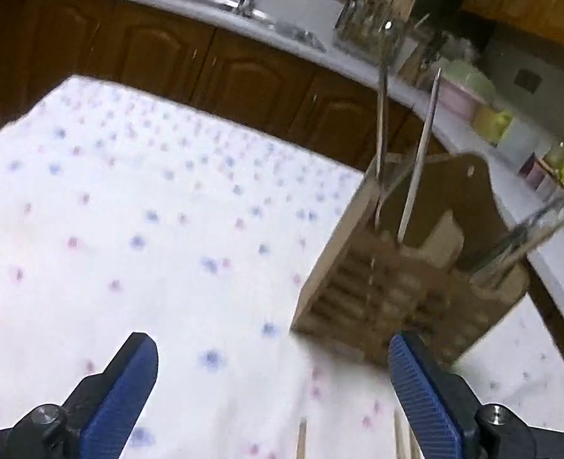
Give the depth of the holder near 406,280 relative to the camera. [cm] 26.5
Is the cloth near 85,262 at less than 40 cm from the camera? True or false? True.
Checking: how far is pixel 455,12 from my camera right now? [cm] 165.8
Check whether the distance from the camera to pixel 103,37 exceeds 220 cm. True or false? False.
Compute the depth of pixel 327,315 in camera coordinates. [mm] 298
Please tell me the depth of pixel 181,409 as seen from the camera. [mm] 221
